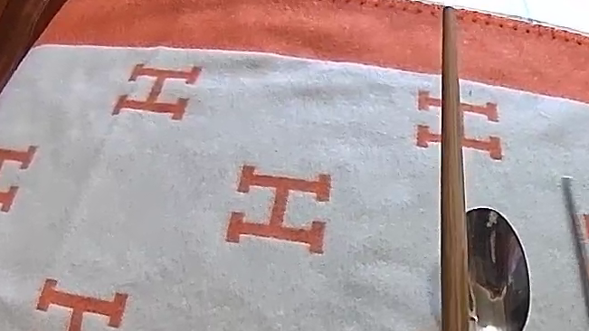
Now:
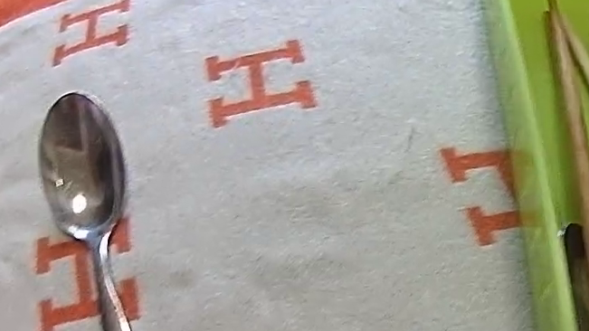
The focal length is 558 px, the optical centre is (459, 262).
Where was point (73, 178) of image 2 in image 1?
[487, 298]
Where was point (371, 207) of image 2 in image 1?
out of view
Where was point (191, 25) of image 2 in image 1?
[565, 171]
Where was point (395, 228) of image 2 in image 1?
out of view
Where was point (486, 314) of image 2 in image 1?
out of view
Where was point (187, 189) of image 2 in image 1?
out of view
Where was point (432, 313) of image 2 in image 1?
out of view
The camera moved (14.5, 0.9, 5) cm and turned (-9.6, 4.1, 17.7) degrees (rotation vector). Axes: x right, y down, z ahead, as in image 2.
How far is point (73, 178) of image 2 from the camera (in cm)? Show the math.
In image 1: (487, 298)
Lens distortion: too large to triangulate
Depth ~ 17.9 cm
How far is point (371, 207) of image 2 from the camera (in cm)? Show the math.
In image 1: out of view, so can't triangulate
Depth ~ 20.7 cm
